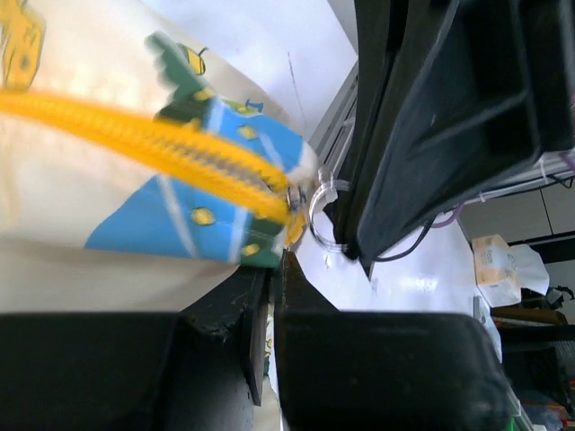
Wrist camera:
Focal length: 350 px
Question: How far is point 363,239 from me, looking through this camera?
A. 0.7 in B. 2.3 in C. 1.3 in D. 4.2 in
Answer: D

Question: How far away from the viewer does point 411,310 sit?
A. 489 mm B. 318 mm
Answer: A

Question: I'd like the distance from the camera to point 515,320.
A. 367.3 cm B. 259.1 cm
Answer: A

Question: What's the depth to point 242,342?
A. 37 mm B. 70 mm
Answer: B

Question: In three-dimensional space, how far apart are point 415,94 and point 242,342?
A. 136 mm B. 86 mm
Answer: B

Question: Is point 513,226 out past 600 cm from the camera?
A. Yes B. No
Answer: B

